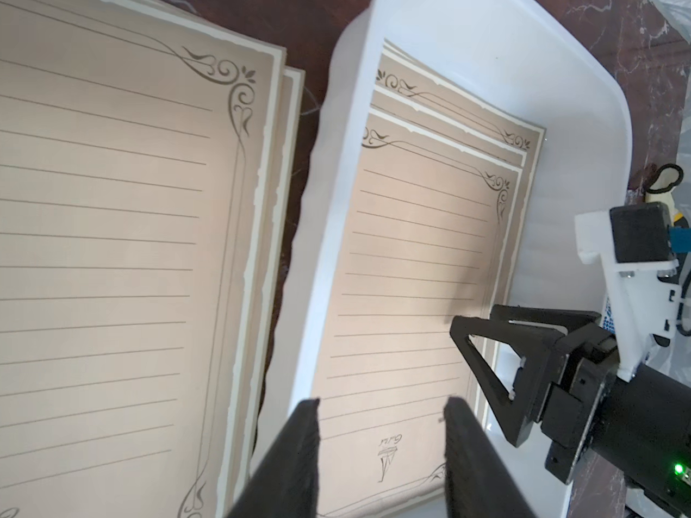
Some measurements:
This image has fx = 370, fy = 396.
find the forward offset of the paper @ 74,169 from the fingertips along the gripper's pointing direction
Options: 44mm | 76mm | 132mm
76mm
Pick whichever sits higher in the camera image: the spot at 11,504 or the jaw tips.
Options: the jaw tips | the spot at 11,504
the jaw tips
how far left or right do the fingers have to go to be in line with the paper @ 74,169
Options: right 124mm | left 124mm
left 124mm
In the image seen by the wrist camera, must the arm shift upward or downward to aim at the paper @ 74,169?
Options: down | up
up
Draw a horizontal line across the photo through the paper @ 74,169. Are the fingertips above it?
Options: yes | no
no
